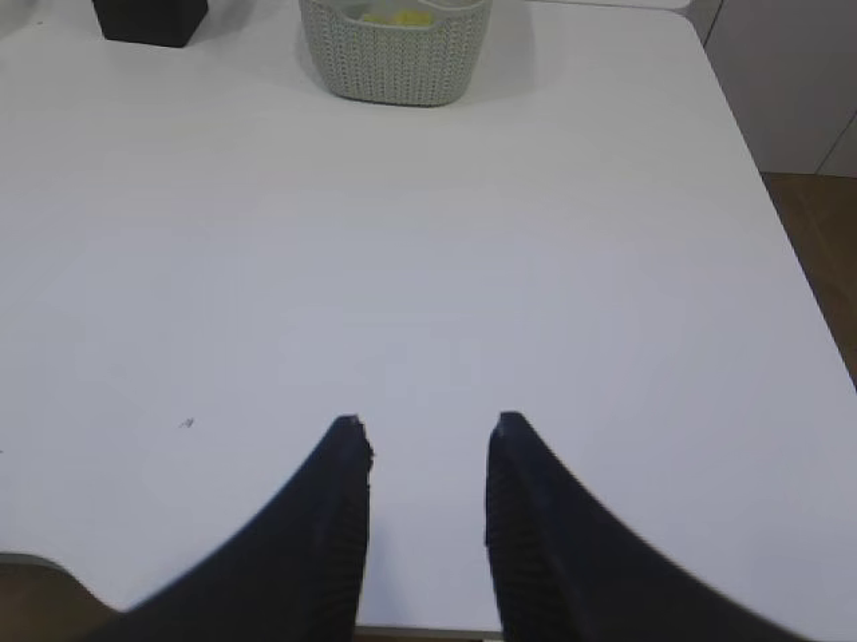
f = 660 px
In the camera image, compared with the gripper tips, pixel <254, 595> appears lower.
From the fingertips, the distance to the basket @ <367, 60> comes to 18 inches.
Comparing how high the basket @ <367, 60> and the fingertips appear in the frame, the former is higher.
